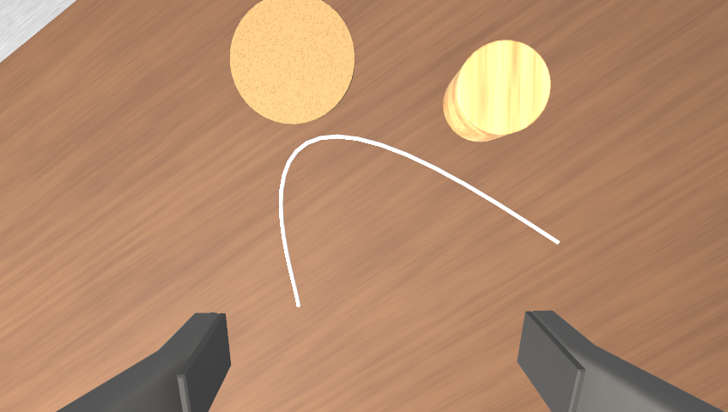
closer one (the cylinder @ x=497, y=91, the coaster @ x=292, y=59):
the cylinder
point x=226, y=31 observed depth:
248 mm
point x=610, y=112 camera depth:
240 mm
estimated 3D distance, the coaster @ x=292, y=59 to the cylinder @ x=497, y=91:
151 mm
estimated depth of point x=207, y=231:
264 mm
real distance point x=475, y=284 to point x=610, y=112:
166 mm
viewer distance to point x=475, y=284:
257 mm
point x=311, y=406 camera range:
274 mm
